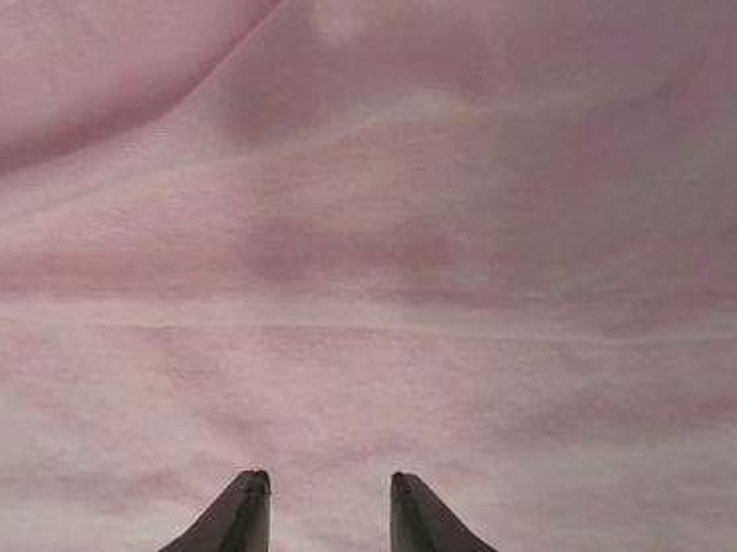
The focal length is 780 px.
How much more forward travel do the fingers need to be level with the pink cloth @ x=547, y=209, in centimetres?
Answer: roughly 5.4 cm
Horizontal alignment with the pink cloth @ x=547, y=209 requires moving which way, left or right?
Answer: right
